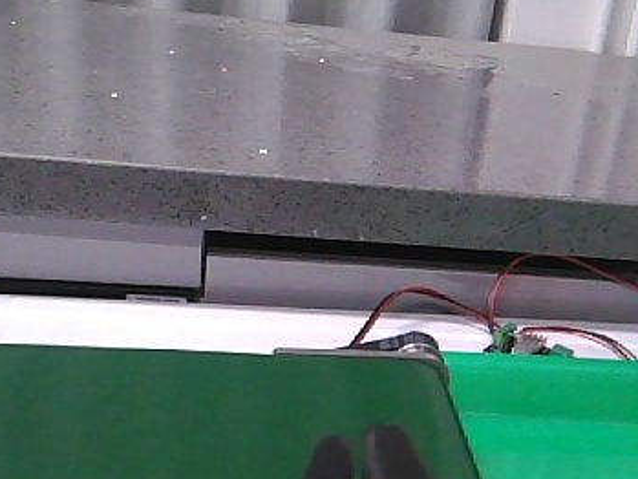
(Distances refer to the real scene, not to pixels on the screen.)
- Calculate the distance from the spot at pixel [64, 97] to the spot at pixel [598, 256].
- about 39.0 centimeters
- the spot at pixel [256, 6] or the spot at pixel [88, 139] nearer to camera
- the spot at pixel [88, 139]
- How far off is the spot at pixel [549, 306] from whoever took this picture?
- about 60.1 centimeters
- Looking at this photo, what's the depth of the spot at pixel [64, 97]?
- about 66.1 centimeters
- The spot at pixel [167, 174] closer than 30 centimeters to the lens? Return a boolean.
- false
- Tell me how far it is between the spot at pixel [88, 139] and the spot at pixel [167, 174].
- about 6.8 centimeters
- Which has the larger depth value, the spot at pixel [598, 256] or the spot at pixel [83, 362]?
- the spot at pixel [598, 256]
